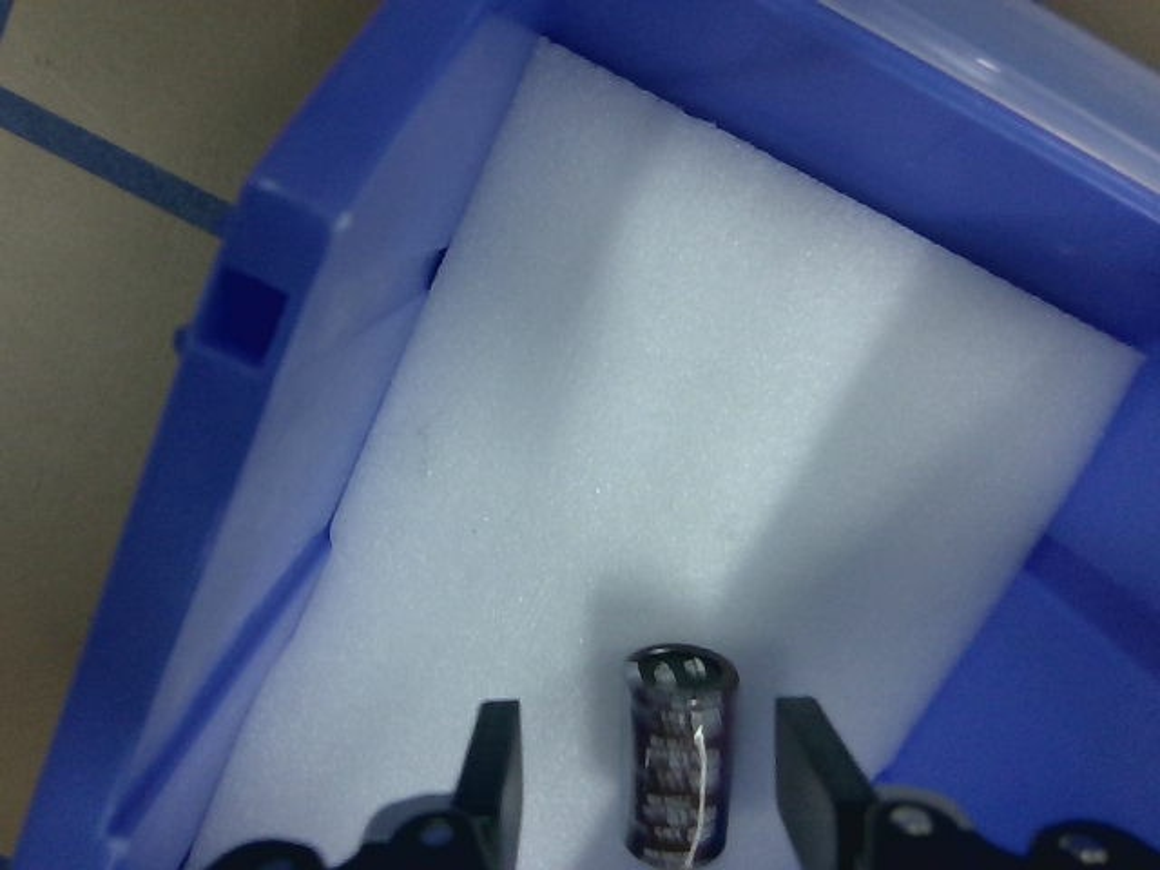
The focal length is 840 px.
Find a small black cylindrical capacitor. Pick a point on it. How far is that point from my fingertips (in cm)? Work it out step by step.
Where the fingertips would meet: pixel (647, 744), depth ≈ 16.0 cm
Small black cylindrical capacitor: pixel (680, 753), depth ≈ 21.7 cm
Forward = object depth - fingertip depth = 21.7 - 16.0 = 5.7 cm
Right of the fingertips ≈ 1.2 cm
Down from the fingertips ≈ 2.4 cm
Total distance = √(forward² + right² + down²) = √(5.7² + 1.2² + 2.4²) = 6.3 cm
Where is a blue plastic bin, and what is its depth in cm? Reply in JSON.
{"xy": [289, 307], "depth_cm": 12.8}
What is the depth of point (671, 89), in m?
0.207
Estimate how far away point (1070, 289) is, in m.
0.211
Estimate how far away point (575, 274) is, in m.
0.221
